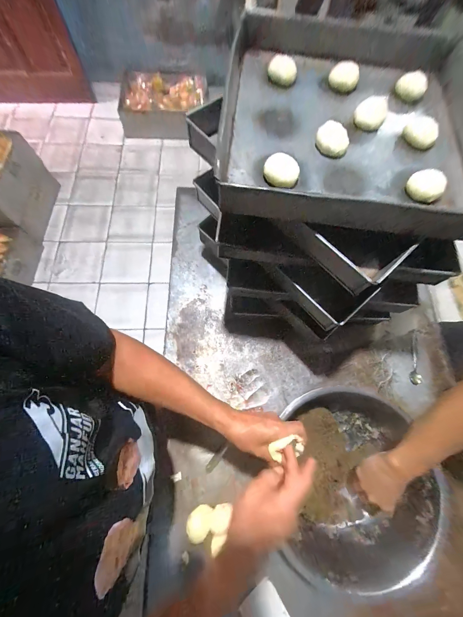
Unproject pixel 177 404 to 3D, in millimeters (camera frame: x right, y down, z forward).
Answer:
(-88, 156, 395)

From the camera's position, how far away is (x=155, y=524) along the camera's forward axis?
54.7 cm

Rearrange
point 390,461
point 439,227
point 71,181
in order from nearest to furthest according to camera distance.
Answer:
point 439,227 < point 390,461 < point 71,181

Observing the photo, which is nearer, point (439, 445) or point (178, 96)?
point (439, 445)

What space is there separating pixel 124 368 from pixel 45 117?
264.6 cm

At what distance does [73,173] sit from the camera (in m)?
1.893

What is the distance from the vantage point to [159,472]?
1.915ft

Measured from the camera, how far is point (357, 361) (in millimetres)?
691

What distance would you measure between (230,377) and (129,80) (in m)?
2.180

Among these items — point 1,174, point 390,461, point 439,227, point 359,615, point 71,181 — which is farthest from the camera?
point 71,181

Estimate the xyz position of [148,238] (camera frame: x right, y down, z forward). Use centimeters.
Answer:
(-56.8, -47.8, 166.4)

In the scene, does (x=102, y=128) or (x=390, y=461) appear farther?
(x=102, y=128)

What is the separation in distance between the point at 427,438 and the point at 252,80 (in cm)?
73.4

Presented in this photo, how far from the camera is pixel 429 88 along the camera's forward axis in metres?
0.482

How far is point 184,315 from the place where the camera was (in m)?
0.714

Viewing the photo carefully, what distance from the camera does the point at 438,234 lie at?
1.229 feet

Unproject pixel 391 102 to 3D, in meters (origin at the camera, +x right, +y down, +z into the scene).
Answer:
(0.339, -0.435, 0.514)

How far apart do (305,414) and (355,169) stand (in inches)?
21.28

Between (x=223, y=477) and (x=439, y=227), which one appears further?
(x=223, y=477)

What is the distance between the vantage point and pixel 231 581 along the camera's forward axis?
53.1 centimetres

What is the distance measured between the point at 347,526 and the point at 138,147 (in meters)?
2.451

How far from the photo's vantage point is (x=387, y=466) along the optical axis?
46.0cm

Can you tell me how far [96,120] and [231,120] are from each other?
214.1cm
